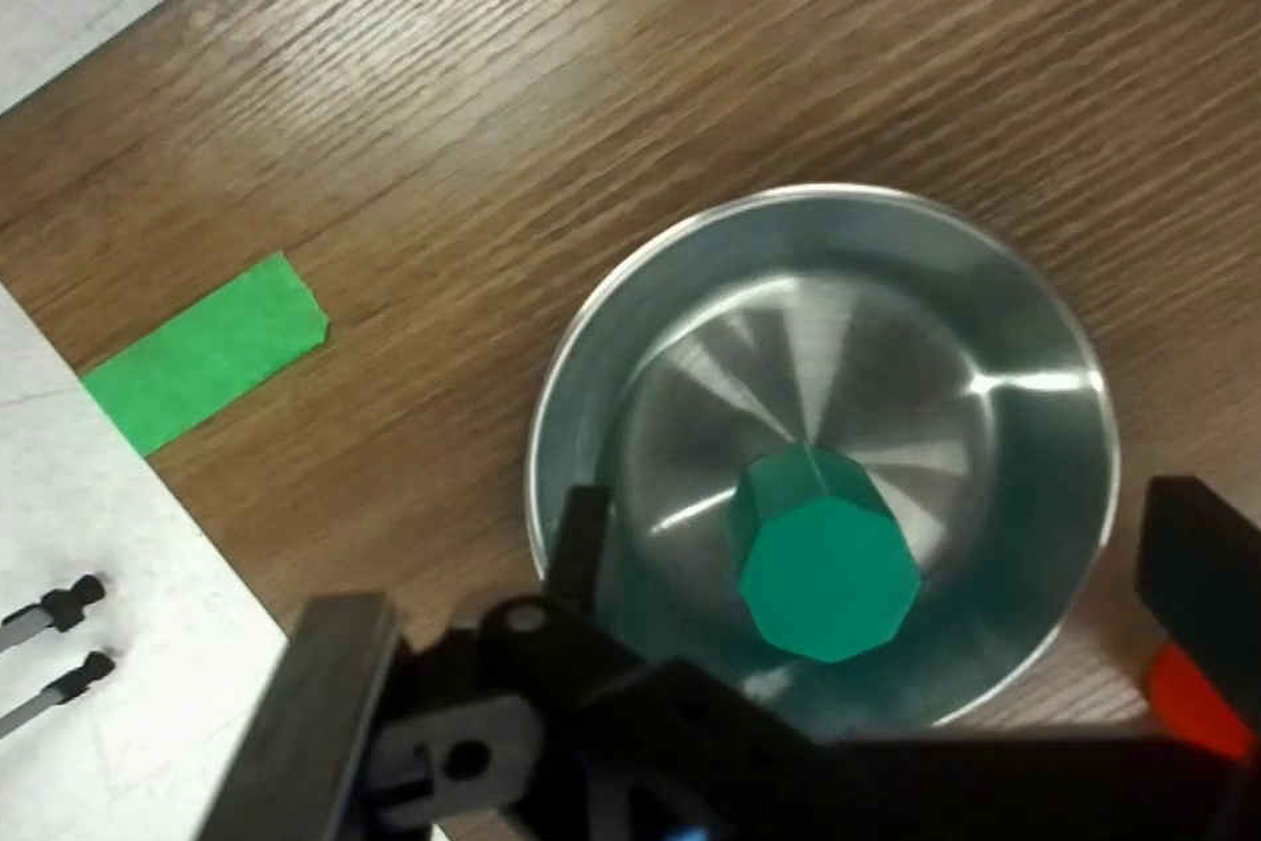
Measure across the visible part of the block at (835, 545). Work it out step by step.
Real span ≈ 3.4 cm
Edge pixels: (738, 586), (895, 521)
Span in the image = √((895 - 738)² + (586 - 521)²) = 170 px
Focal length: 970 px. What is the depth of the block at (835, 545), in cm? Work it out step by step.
Depth = focal length · real span / span in the image = 970 · 3.4 / 170 = 19.4 cm
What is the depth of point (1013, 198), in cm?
23.0
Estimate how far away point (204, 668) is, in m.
0.980
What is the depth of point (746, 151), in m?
0.225
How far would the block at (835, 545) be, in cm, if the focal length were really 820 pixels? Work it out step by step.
Depth = focal length · real span / span in the image = 820 · 3.4 / 170 = 16.4 cm
